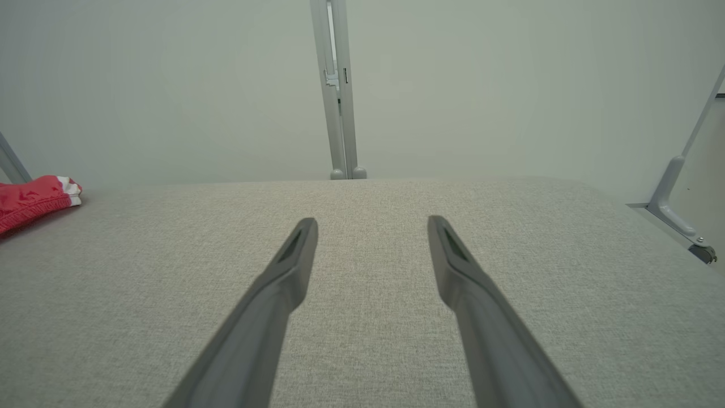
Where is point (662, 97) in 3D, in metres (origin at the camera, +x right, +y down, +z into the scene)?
(0.749, -0.264, 0.655)

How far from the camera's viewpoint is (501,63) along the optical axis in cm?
61.8

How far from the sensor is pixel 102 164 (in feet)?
2.456

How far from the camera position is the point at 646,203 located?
0.824 m

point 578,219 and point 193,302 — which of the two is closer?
point 193,302

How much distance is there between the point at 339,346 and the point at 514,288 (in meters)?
0.154

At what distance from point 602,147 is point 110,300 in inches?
40.14

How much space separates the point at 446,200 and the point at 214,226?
0.957 ft

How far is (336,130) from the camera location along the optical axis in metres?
0.714

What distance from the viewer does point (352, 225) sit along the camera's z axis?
0.323 meters

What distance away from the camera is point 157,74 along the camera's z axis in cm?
63.6

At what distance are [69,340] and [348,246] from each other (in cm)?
24.2

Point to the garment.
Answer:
(34, 198)

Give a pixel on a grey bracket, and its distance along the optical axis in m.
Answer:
[664, 189], 0.814 m

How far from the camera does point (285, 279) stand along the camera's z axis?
8.2cm

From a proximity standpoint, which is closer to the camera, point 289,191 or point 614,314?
point 614,314

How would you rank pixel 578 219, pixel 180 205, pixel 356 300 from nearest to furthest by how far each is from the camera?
pixel 356 300 → pixel 578 219 → pixel 180 205

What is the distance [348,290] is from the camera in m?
0.241

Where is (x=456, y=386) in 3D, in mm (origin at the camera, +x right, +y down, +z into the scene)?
(60, 116, 175)
